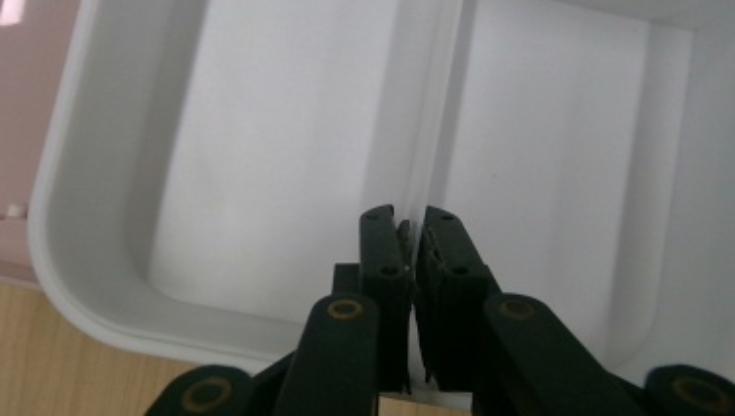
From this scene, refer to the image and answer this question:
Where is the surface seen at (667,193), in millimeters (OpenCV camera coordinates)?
(134, -7, 191)

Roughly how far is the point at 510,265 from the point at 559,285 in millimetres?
24

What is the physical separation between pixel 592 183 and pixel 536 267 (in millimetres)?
47

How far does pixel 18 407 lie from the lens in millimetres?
267

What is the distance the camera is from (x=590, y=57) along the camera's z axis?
197 mm

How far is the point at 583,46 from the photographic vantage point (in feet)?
0.647

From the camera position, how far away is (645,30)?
198mm

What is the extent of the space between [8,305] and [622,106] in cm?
37.7

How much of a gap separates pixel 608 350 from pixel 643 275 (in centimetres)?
3.7

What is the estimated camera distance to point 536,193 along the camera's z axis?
191mm

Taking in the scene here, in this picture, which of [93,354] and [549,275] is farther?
[93,354]

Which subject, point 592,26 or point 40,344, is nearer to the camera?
point 592,26

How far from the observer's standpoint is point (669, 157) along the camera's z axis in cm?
19.3

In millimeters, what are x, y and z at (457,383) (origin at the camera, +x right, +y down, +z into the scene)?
(17, 33, 79)

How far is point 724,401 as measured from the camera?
54 mm

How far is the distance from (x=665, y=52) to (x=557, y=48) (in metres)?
0.049

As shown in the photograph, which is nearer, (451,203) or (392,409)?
(451,203)

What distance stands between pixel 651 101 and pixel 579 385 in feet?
0.622

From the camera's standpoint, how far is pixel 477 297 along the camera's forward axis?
0.076 metres

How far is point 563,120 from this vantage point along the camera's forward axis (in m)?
0.195

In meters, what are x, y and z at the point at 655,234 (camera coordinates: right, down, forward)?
(0.128, 0.012, 0.190)
